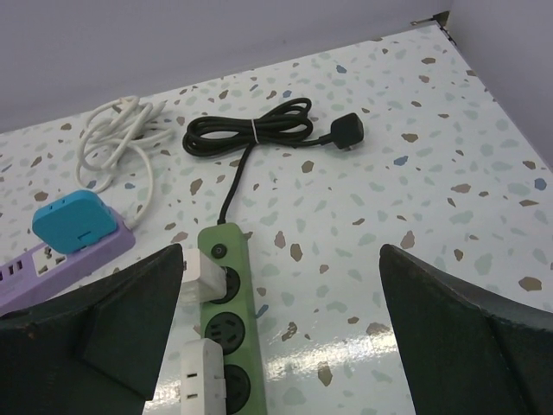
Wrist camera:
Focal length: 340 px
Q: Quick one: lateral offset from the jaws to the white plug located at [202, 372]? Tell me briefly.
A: Around 53mm left.
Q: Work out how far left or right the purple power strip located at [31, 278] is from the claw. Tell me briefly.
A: Around 264mm left.
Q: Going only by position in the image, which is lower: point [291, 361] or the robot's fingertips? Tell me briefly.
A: In the image, point [291, 361] appears lower than the robot's fingertips.
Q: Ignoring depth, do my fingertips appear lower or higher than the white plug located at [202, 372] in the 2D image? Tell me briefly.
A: In the 2D image, the fingertips appear higher than the white plug located at [202, 372].
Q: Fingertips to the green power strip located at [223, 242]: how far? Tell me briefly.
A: Around 204mm, I'd say.
